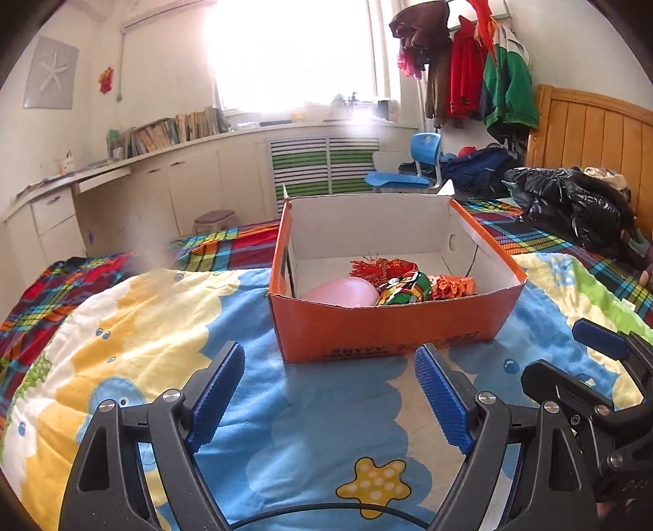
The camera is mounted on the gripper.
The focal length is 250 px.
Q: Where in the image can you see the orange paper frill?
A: (453, 286)
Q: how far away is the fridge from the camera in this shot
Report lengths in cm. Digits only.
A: Not in this picture.
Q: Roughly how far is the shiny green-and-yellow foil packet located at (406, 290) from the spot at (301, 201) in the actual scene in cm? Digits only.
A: 18.0
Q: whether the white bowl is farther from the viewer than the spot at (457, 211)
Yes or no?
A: No white bowl in this image.
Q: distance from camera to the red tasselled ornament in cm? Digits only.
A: 29.6
